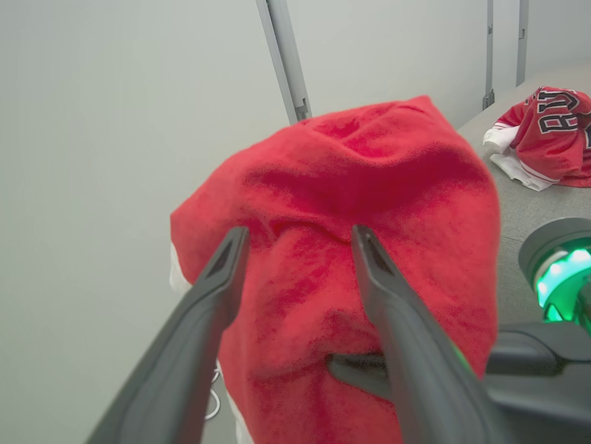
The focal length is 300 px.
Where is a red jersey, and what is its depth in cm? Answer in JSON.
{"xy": [567, 139], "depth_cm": 37.7}
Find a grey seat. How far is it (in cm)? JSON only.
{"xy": [561, 203], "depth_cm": 38.6}
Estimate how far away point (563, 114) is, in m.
0.366
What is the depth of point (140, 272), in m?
0.552
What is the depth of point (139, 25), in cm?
46.7
